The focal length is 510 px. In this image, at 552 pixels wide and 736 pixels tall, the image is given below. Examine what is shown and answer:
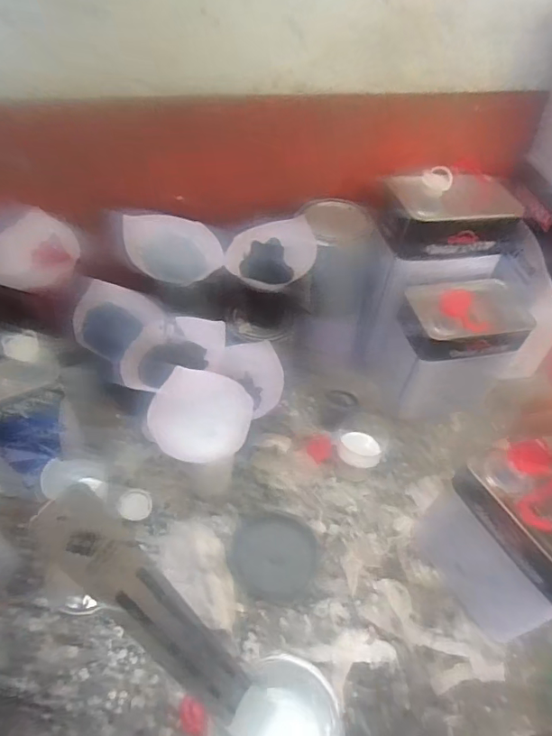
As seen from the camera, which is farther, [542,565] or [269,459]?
[269,459]

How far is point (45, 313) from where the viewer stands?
2.076 feet

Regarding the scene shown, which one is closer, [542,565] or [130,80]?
[542,565]

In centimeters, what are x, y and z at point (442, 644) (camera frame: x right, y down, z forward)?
(19.5, 32.4, 59.5)

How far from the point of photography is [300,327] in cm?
76.6

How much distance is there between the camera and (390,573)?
642mm

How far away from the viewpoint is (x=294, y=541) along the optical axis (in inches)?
24.63

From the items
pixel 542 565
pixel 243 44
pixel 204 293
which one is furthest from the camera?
pixel 204 293

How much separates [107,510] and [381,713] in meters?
0.391

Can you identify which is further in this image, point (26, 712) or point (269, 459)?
point (269, 459)

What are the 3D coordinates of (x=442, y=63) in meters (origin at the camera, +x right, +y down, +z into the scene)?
(0.204, -0.374, 0.622)

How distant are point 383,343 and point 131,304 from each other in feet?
1.228

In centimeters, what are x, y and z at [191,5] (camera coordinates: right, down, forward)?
(-8.7, -37.4, 52.4)

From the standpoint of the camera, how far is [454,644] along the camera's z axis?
595 millimetres

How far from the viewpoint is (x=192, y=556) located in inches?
23.32

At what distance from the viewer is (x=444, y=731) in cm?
54.5

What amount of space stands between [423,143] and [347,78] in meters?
0.158

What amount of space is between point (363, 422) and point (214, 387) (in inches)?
11.30

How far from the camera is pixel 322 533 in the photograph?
2.183ft

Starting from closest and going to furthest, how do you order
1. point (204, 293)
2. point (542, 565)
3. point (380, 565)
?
point (542, 565) → point (380, 565) → point (204, 293)

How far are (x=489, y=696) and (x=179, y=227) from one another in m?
0.673

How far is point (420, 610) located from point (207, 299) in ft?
1.598

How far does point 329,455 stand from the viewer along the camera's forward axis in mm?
741
